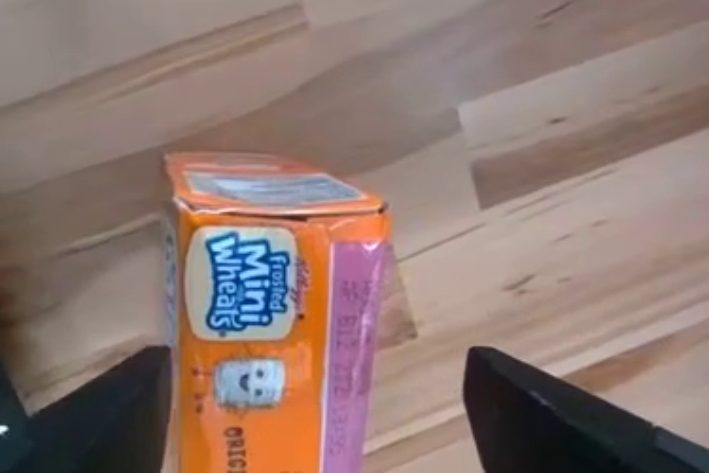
<question>Is the upright orange cereal box located at (x=265, y=333) to the gripper's left or to its right?</question>
<answer>left</answer>
<question>How far is it, along the gripper's heading, from the fingertips to the upright orange cereal box located at (x=265, y=333)? (in cm)</question>
<answer>1.1</answer>
